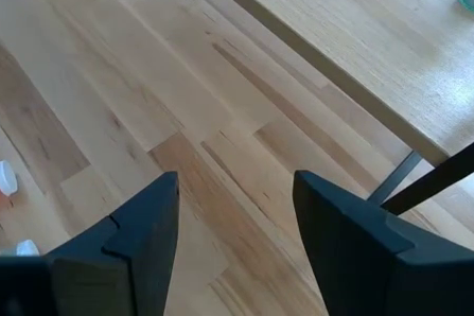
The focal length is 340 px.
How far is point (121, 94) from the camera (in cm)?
33.4
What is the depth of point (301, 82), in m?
0.369
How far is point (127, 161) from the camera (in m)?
0.298
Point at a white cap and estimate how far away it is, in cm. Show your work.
Pixel: (5, 177)
Opposite edges: (0, 161), (11, 194)
Apparent span = √((11 − 0)² + (194 − 161)²) = 35 px
True span ≈ 2.7 cm
Distance from the camera = focal length × true span / apparent span = 340 × 2.7 / 35 = 26.2 cm
